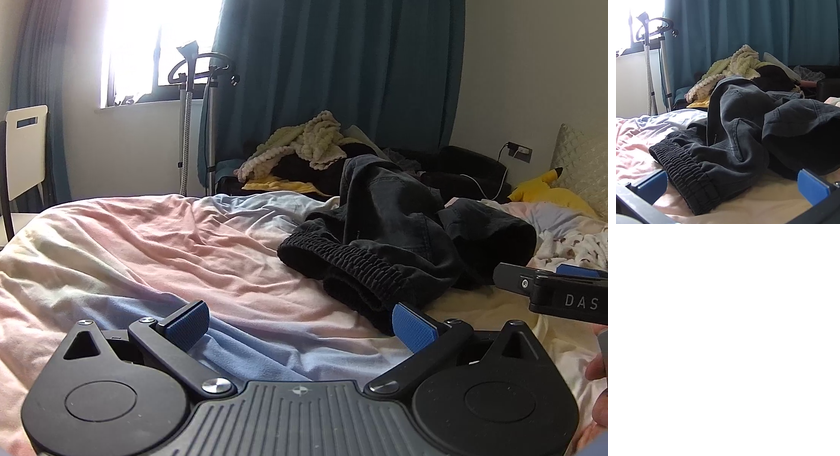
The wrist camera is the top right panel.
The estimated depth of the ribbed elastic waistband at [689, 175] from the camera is 297 millimeters.
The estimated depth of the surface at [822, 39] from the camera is 1643 millimeters.
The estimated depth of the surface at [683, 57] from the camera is 1564 millimeters.
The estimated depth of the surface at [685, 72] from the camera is 1610 millimeters.
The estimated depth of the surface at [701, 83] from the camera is 1348 millimeters.
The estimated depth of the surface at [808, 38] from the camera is 1625 millimeters.
